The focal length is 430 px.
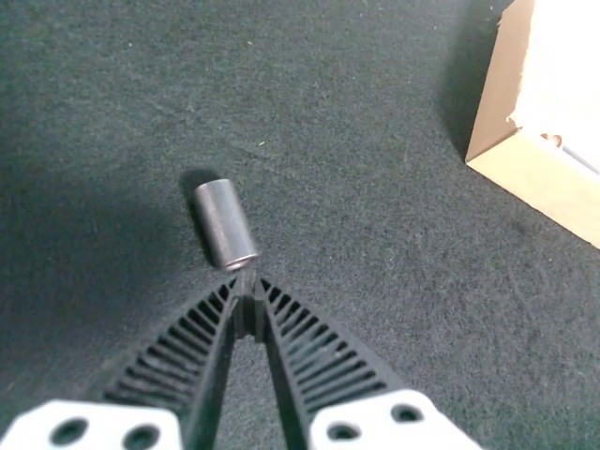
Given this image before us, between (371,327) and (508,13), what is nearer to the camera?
(371,327)

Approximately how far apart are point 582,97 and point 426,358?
0.212 m

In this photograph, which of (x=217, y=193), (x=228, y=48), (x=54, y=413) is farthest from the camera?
(x=228, y=48)

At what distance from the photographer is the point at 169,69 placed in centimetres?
18.5

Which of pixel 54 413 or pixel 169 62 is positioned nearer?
pixel 54 413

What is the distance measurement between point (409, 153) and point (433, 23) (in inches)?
3.85

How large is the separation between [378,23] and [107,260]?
0.192m

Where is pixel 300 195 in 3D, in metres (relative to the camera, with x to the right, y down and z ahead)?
(0.004, -0.011, 0.187)

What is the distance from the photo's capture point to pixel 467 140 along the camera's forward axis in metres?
0.236

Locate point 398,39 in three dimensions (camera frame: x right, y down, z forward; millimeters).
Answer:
(62, -103, 244)

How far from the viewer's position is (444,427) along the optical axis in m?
0.074

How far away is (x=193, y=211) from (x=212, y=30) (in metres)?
0.091

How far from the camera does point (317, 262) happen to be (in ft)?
0.589

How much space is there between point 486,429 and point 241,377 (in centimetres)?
10.9

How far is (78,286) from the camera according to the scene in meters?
0.145

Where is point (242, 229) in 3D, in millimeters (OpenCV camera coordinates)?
(-18, 3, 158)

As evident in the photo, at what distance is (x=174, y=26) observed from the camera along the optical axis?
193 millimetres

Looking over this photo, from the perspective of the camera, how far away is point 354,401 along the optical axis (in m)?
0.079

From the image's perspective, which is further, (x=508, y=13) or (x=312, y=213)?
(x=508, y=13)

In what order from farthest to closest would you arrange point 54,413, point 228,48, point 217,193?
1. point 228,48
2. point 217,193
3. point 54,413

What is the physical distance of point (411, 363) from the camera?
0.588 ft

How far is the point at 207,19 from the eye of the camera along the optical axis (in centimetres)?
20.1

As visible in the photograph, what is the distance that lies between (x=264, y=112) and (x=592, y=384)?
0.207 m
